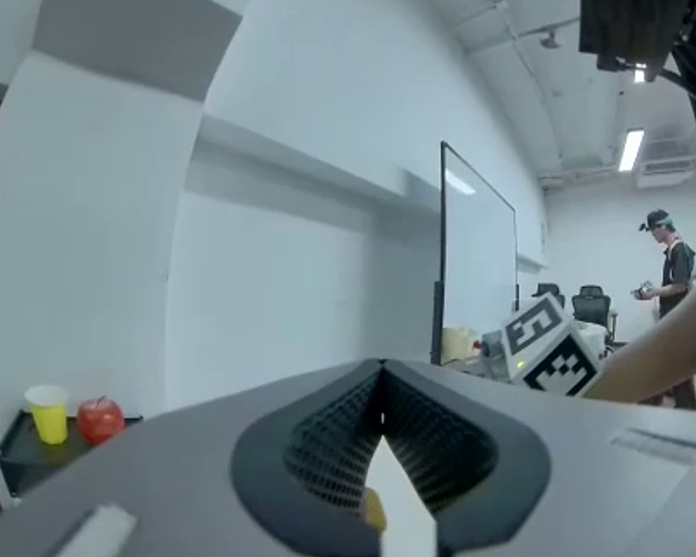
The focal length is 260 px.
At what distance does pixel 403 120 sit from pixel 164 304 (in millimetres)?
1067

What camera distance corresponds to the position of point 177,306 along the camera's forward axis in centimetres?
62.6

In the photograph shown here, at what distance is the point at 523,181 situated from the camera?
2.654 m

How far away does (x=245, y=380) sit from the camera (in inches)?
30.03

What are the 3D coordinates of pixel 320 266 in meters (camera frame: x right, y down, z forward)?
(-0.097, -0.041, 0.916)

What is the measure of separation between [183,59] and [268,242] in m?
0.521

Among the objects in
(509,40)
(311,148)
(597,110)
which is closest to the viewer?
(311,148)

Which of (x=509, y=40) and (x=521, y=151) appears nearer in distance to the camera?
(x=509, y=40)

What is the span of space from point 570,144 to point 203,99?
15.221 ft

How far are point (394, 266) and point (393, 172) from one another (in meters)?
0.437

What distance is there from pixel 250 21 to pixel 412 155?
790 mm

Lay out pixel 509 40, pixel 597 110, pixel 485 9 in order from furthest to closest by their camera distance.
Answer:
1. pixel 597 110
2. pixel 509 40
3. pixel 485 9

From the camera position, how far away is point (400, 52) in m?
0.947

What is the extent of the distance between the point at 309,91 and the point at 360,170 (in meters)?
0.302

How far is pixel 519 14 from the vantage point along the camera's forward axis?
1.138m

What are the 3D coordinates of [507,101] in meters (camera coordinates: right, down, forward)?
(1.671, -1.833, 2.045)

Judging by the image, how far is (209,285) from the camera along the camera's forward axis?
67.8 centimetres

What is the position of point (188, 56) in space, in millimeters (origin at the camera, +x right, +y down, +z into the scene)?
(-329, -411, 363)

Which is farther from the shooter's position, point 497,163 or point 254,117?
point 497,163

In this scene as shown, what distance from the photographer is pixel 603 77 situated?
144.7 cm

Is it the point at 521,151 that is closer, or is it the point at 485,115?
the point at 485,115

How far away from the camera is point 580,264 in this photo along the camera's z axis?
3630mm

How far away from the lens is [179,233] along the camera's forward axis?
61.1 centimetres
